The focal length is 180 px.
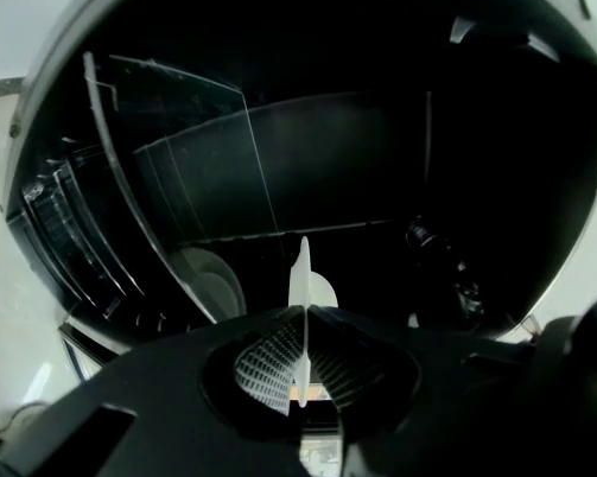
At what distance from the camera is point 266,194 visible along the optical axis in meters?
0.363

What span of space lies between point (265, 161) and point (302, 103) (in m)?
0.128

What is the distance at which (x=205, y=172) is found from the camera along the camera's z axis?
0.333 metres

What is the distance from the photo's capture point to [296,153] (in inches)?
12.38

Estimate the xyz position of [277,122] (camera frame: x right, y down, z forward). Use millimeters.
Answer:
(-40, -207, 281)

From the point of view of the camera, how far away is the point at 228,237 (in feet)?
1.404

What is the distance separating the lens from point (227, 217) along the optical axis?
1.299 ft

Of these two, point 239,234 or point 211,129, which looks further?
point 239,234

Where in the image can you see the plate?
(302, 274)

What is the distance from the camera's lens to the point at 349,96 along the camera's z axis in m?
0.251

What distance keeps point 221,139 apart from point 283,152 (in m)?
0.123

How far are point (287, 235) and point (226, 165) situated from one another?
0.674 ft

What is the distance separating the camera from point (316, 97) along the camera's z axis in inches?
10.05

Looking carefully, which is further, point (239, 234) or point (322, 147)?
point (239, 234)

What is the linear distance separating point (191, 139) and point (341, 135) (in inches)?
11.54

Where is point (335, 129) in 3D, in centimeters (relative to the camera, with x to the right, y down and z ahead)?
(6.8, -19.8, 28.8)

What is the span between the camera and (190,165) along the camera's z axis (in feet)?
1.057
